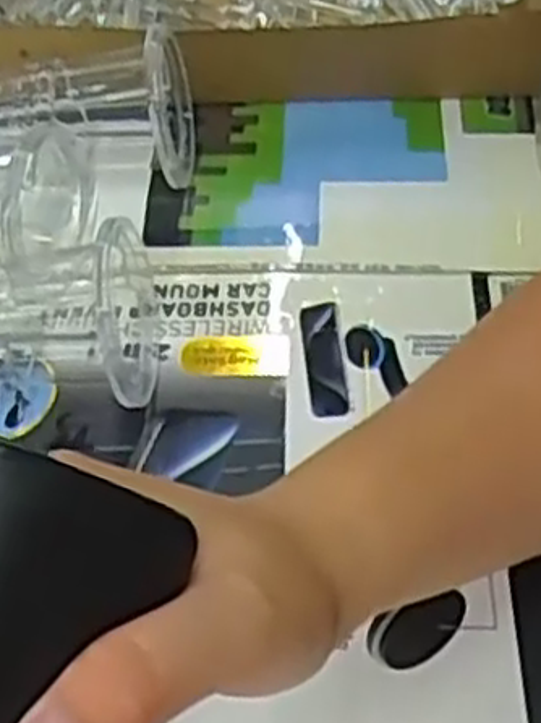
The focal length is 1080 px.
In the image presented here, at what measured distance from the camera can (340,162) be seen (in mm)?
485

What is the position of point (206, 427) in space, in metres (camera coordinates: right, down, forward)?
(-0.024, 0.024, 0.421)

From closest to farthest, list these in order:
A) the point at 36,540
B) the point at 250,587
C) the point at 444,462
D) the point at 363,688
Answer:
the point at 36,540 → the point at 250,587 → the point at 444,462 → the point at 363,688

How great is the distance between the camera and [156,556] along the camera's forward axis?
223mm

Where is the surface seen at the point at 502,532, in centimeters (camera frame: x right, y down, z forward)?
(6.8, 5.0, 32.8)

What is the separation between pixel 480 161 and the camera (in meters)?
0.487

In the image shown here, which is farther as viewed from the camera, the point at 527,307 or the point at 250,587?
the point at 527,307

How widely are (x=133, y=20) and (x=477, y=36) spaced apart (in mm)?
161

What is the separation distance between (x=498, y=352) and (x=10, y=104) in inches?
9.88

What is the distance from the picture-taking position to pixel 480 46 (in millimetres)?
476

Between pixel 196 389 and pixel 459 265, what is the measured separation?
0.401 feet

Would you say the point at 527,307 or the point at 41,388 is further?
the point at 41,388

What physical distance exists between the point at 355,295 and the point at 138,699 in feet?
0.867

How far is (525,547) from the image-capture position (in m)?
0.340

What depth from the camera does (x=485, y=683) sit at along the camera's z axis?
0.365 m

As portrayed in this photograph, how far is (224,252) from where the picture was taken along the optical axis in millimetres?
463

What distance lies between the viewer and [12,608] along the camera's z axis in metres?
0.208

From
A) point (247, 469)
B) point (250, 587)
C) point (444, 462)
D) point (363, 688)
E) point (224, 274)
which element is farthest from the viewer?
point (224, 274)

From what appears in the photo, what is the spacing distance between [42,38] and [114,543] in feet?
1.057

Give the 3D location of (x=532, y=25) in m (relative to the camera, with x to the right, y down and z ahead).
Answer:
(0.116, -0.149, 0.464)

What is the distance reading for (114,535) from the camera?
8.50 inches

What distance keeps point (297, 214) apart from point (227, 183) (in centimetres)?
3.7

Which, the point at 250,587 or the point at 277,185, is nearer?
the point at 250,587
